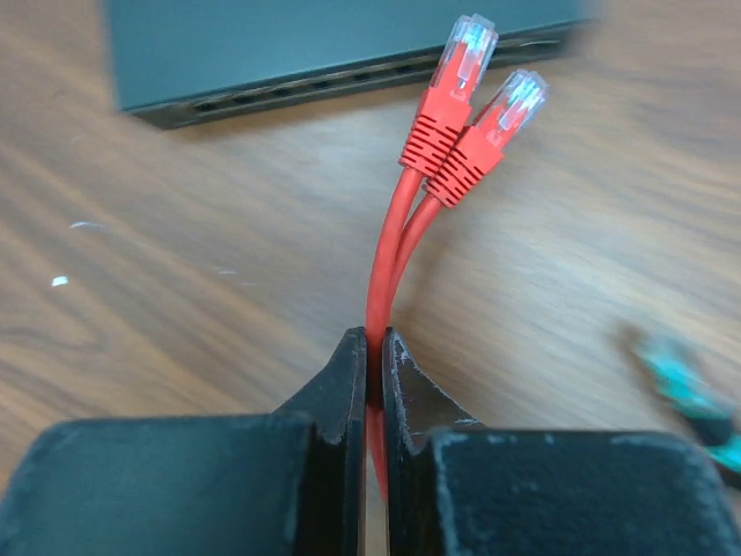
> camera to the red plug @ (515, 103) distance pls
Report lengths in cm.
12.1cm, roughly.
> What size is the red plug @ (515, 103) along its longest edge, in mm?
Looks like 41mm.
